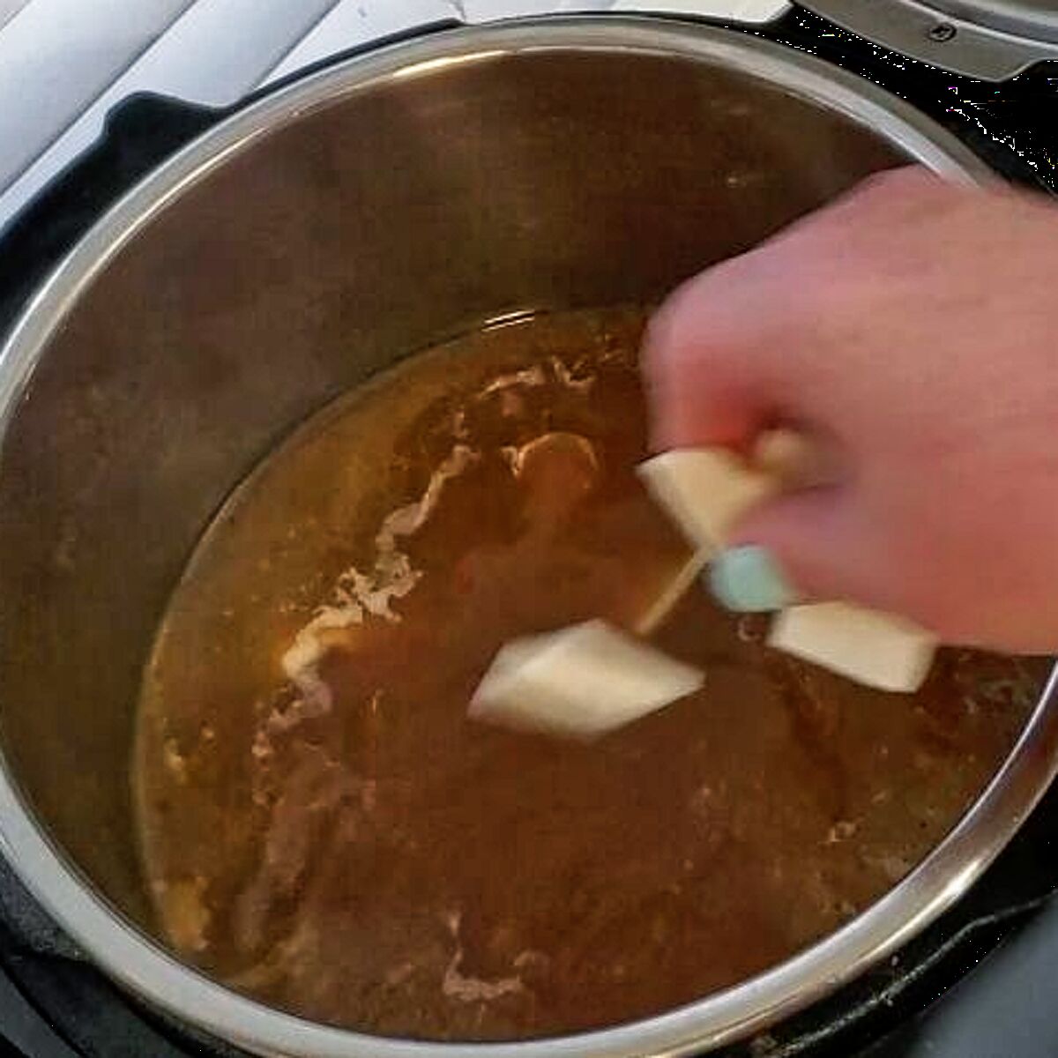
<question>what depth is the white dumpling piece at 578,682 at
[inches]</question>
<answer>23.7</answer>
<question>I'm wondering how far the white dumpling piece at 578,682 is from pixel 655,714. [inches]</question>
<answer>1.9</answer>
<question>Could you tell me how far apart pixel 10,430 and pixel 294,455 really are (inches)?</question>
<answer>4.3</answer>
